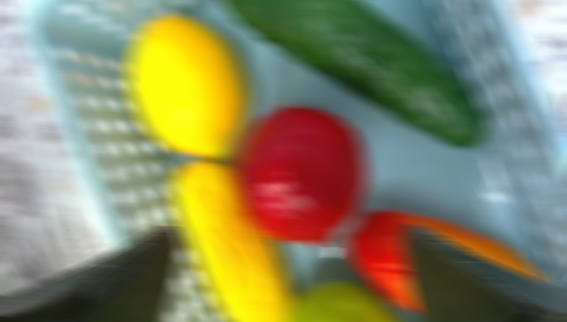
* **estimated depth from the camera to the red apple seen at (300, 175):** 7.8 inches
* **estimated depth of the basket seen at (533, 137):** 6.4 inches
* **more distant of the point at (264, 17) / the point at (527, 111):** The point at (264, 17)
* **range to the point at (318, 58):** 8.7 inches
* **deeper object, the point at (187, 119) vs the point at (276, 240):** The point at (276, 240)
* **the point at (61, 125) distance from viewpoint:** 12.6 inches
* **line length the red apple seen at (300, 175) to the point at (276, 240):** 3.6 inches
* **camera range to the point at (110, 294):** 3.7 inches
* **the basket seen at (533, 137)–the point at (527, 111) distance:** 0.5 inches
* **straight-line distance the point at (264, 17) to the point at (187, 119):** 2.8 inches
